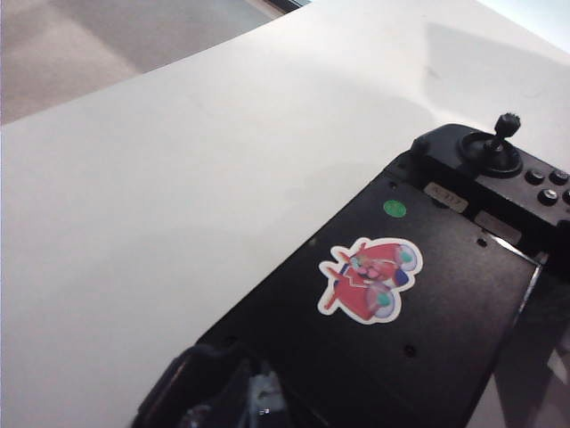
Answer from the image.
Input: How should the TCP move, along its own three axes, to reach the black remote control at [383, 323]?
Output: 4.2 cm to the right, 2.6 cm down and 4.5 cm forward
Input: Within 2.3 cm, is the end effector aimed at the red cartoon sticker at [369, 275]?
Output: no
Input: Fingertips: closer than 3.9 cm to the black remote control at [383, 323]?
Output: no
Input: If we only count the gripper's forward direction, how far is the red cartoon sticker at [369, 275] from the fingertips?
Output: 6.3 cm
